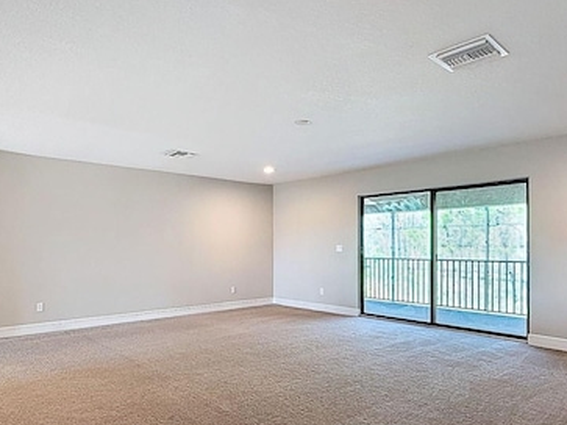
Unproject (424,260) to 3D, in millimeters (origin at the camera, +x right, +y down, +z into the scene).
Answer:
(2258, 817, 7305)

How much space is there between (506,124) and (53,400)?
521cm

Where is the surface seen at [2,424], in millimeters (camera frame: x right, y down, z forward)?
(-1980, 1489, 2719)

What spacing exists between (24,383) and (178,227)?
4276 mm

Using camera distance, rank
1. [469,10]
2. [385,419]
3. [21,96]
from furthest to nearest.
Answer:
1. [21,96]
2. [385,419]
3. [469,10]

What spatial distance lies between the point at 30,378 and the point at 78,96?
8.68ft

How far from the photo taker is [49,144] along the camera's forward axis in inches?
211

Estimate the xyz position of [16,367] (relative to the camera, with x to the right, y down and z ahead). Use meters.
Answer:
(-2.75, 1.60, 4.04)

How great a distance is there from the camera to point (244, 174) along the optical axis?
784 centimetres

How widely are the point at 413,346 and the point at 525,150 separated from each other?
286cm

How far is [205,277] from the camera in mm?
7985

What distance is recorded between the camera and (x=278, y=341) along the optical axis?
18.2 feet

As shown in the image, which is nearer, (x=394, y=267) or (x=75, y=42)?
(x=75, y=42)

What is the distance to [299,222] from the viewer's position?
8740 mm

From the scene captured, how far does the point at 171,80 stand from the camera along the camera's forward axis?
11.2ft

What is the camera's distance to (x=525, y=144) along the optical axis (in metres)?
5.91

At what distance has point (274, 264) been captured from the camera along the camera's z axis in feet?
30.0

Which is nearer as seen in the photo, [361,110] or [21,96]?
[21,96]

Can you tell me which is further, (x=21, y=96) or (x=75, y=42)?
(x=21, y=96)

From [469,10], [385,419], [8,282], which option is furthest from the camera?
[8,282]

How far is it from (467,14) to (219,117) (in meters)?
2.49

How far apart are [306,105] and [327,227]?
432cm

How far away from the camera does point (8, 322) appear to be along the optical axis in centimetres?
552
